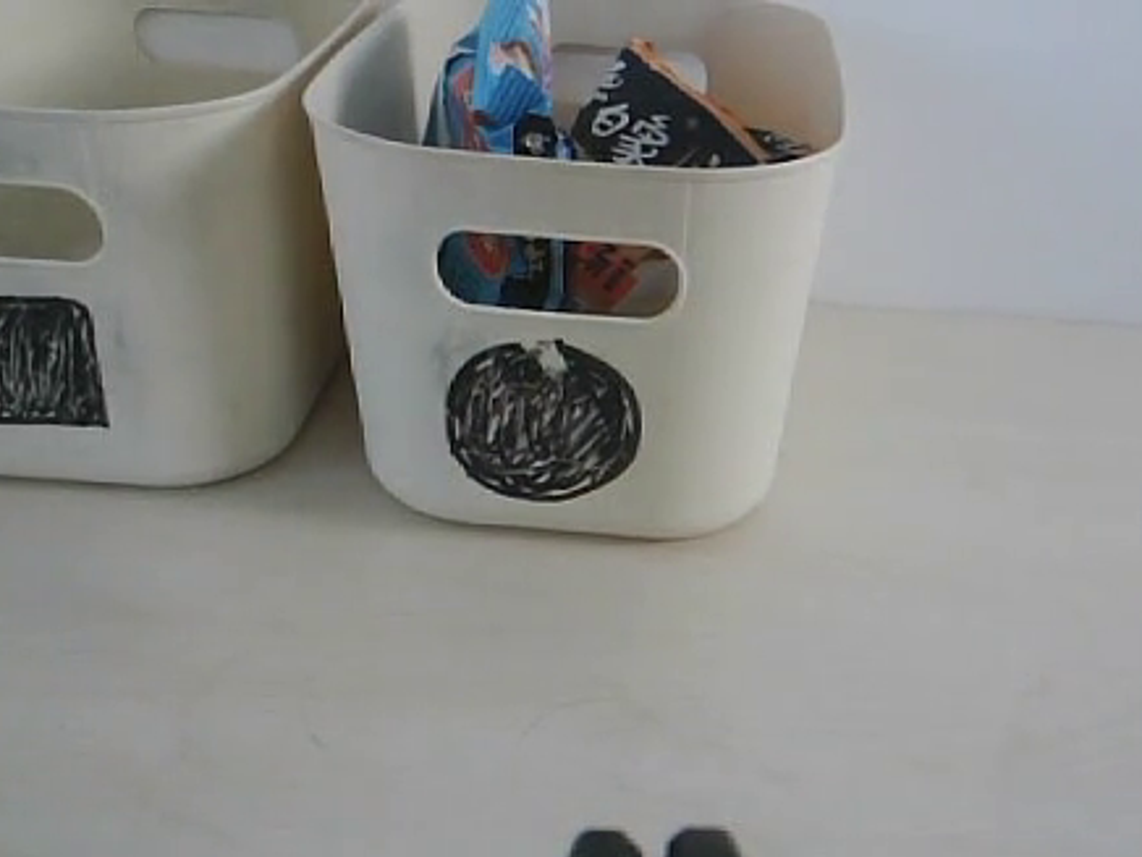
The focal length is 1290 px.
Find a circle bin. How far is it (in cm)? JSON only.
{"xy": [687, 386], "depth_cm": 43.1}
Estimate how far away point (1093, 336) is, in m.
0.647
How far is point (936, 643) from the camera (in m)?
0.439
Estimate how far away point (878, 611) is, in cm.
45.1
